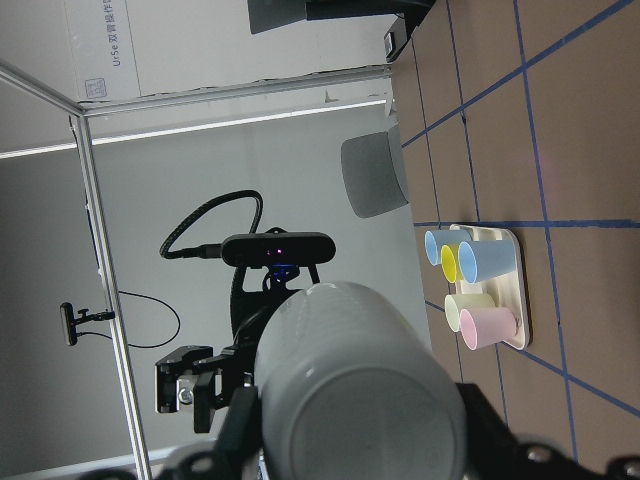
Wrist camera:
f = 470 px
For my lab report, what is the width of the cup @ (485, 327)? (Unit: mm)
about 69 mm
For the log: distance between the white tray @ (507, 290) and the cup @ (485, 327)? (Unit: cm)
about 8.6 cm
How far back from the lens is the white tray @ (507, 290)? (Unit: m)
about 0.863 m
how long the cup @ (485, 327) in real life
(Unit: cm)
about 10.0 cm
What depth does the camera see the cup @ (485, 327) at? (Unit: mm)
about 835 mm
